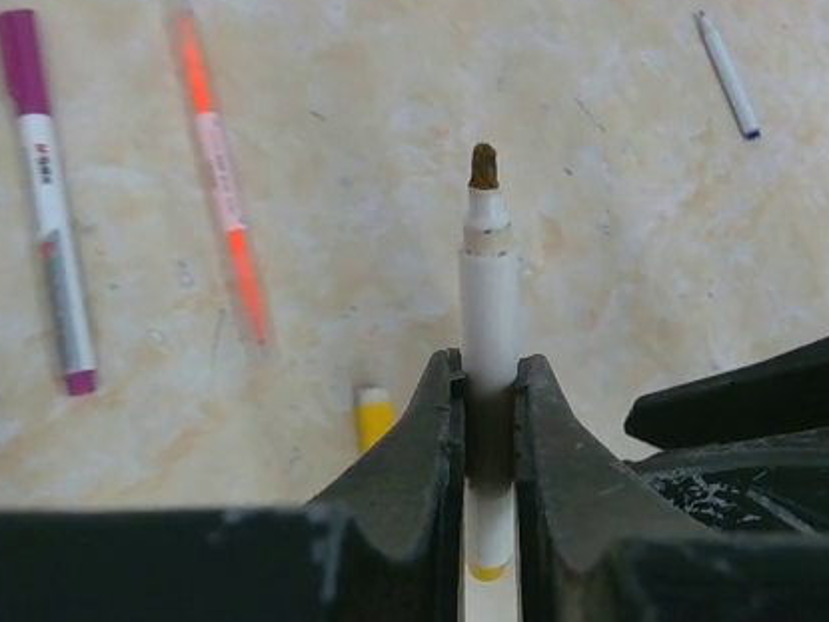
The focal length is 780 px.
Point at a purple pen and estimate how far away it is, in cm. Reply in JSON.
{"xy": [48, 205], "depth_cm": 26.8}
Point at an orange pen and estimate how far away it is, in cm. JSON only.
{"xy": [224, 177], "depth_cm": 30.4}
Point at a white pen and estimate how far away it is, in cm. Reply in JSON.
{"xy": [486, 265], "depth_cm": 11.6}
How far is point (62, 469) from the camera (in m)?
0.261
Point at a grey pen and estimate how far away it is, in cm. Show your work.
Location: (726, 75)
Endpoints: (702, 11), (754, 139)
Apparent size = √((754 − 702)² + (139 − 11)²) = 138 px
Real size ≈ 8.6 cm
Distance = focal length × real size / apparent size = 780 × 8.6 / 138 = 48.6 cm
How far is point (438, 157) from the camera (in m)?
0.365
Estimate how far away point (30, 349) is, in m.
0.264
